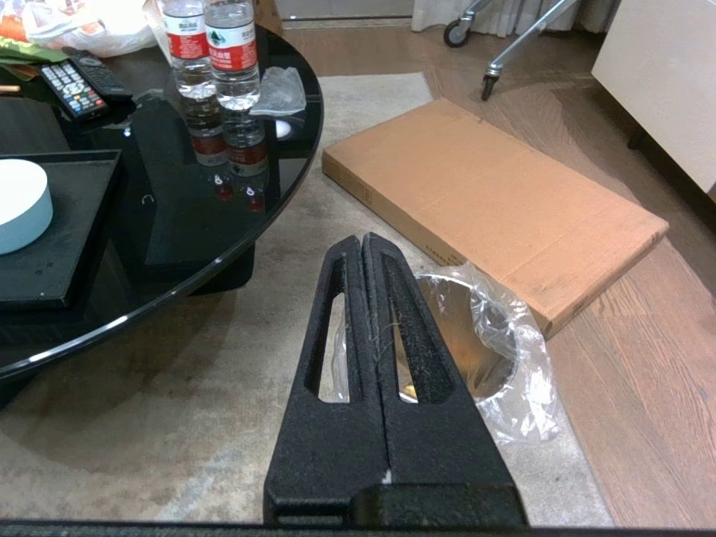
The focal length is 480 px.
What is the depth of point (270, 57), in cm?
82.4
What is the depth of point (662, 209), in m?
1.221
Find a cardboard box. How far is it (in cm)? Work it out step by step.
Pixel: (482, 200)
Opposite edges: (382, 123), (611, 282)
Span in the image = √((611 - 382)² + (282 - 123)²) = 279 px
Real span ≈ 69.6 cm
Distance = focal length · real span / span in the image = 480 · 69.6 / 279 = 119.7 cm
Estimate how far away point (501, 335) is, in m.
0.594
